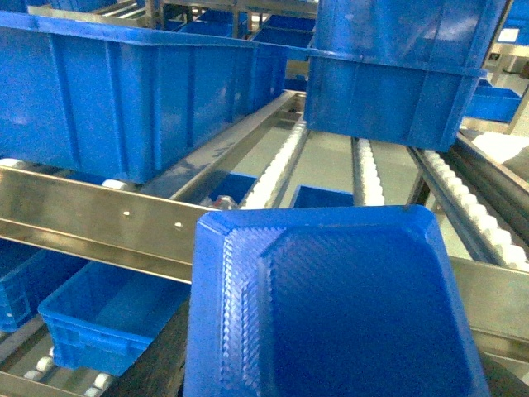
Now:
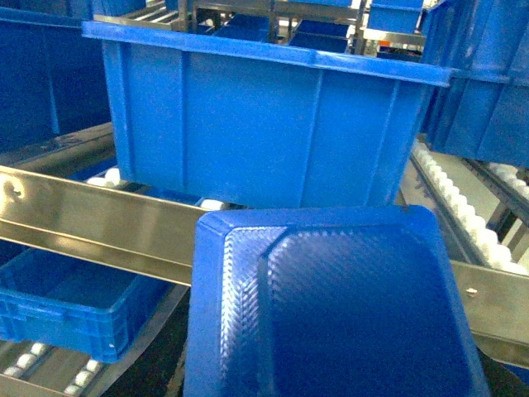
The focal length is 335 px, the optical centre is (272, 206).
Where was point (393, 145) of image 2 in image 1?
[123, 100]
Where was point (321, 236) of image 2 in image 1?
moved
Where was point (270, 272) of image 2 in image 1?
moved
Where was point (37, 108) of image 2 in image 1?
out of view
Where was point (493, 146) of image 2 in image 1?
[359, 123]
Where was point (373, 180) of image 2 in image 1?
[119, 133]
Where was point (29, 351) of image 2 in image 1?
out of view
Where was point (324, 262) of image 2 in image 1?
moved
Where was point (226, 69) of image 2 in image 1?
out of view
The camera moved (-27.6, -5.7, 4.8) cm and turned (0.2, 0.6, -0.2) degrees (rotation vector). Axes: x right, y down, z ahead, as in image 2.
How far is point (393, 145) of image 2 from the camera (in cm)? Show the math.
Match in image 1: (123, 100)
Lens distortion: small
Corrected for the turn = (123, 100) rotated by (-0.2, -0.6, 0.2) degrees = (119, 100)
Shift in x = 119 - 393 = -274 px
Pixels from centre = 119 - 272 = -153 px
Depth = (focal length * move right - pixels from centre * move ahead) / shift = (335 * (-27.6) - (-153) * 4.8) / (-274) = (-9246 - (-734.4)) / (-274) = -8511.6 / (-274) = 31.1 cm
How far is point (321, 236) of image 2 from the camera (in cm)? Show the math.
Match in image 1: it moved, so can't triangulate
Depth ≈ 7.1 cm
